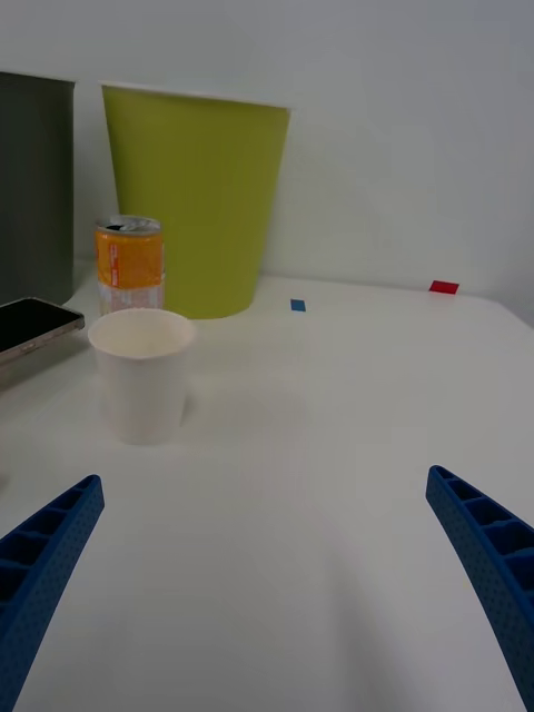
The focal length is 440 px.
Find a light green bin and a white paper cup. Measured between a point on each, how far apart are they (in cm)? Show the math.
Light green bin: pixel (211, 181), depth ≈ 42.5 cm
White paper cup: pixel (144, 367), depth ≈ 27.6 cm
Gap across the image ≈ 18.0 cm
Depth gap = 42.5 − 27.6 = 14.9 cm
Straight-line distance = √(gap across the image² + depth gap²) = √(18.0² + 14.9²) = 23.4 cm
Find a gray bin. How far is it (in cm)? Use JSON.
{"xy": [36, 125], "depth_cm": 38.9}
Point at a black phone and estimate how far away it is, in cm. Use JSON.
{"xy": [27, 325], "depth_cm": 36.9}
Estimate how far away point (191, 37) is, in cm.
51.3
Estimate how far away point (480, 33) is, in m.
0.513
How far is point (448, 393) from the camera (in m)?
0.433
